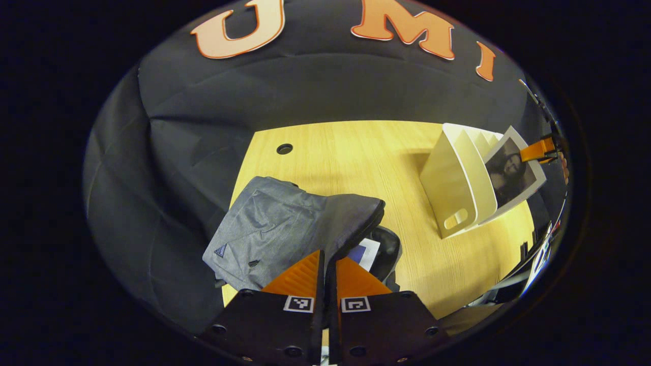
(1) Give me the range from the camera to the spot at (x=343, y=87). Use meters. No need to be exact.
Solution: It's about 0.43 meters away.
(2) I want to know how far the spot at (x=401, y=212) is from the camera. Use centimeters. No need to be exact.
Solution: I'd say 36 centimeters.
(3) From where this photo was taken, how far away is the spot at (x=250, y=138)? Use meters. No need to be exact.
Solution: It's roughly 0.61 meters from the lens.
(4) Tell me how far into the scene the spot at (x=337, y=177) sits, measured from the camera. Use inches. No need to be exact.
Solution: Close to 17 inches.
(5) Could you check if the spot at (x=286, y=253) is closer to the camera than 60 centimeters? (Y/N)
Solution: Y
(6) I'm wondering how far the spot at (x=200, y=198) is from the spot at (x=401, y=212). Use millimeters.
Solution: Roughly 873 millimeters in a straight line.
